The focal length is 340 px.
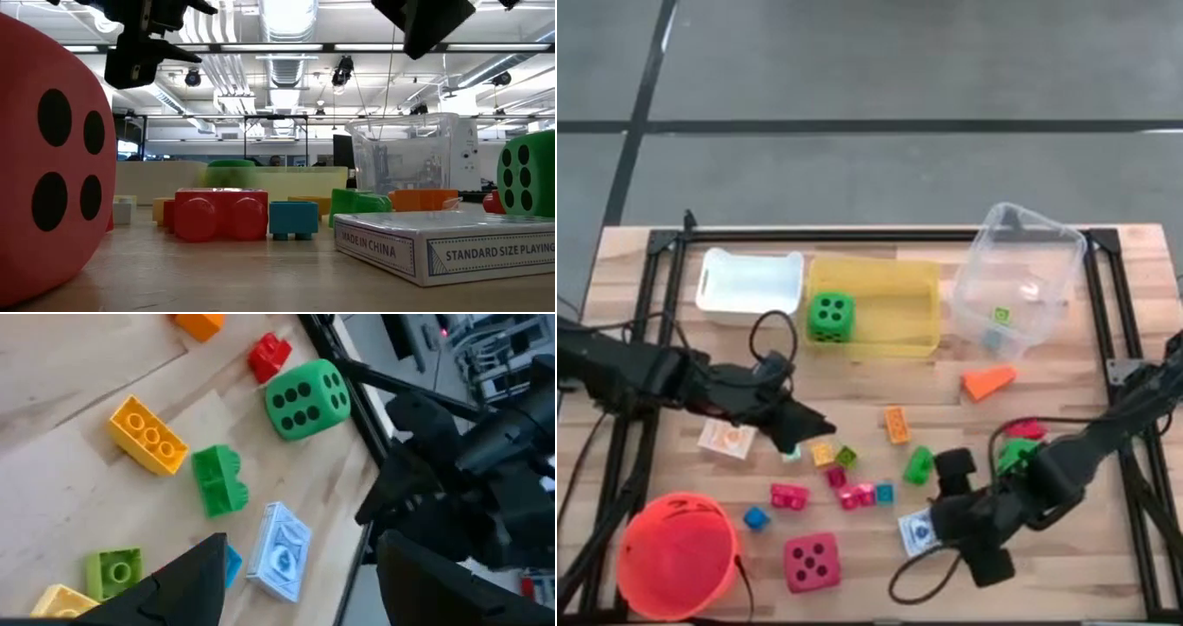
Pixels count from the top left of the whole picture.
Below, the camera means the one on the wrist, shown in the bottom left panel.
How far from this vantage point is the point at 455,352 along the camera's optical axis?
433.9 cm

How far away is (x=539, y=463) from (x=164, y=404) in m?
0.32

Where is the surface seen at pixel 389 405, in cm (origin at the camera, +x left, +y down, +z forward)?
(-8.8, -5.0, 27.3)

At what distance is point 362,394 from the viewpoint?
2.106 ft

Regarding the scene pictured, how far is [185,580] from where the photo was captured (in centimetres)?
7.2

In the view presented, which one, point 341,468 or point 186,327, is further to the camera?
point 341,468

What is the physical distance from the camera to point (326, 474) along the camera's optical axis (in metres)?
0.51

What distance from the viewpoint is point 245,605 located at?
32.9 centimetres

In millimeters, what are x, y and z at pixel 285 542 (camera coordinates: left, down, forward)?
(-9, 79, 371)

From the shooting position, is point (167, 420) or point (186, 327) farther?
point (186, 327)

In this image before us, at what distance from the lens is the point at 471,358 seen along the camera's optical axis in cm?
437.6

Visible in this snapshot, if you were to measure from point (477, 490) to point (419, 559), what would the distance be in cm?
23.2

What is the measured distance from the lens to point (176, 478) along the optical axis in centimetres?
30.5

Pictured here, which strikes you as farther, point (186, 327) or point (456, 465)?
point (186, 327)

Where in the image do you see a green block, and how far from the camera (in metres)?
(218, 481), 0.310 metres

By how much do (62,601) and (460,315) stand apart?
5060 mm

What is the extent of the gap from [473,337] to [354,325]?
4.21 meters

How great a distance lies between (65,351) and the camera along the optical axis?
25.6 cm

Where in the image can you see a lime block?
(116, 572)

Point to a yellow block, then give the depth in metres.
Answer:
(147, 436), 0.276 metres

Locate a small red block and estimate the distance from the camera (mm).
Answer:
[267, 355], 427 mm

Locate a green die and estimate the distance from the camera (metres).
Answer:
(306, 399), 0.404 metres
